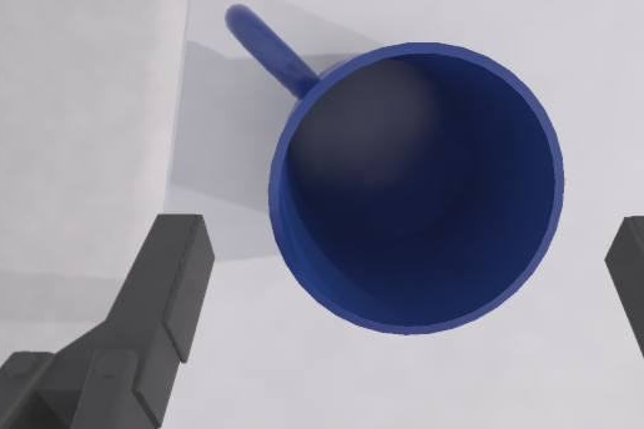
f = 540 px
Which of the two, the mug near (408, 181) or the point at (532, 327), is closer to the fingers of the gripper?
The mug near (408, 181)

Fingertips to the point at (633, 16): how far (cm)? A rough figure will do.
Approx. 19 centimetres

Can you tell me the distance from the gripper's fingers to the point at (262, 403) (cm)? A rough figure will do.
Approx. 19 centimetres

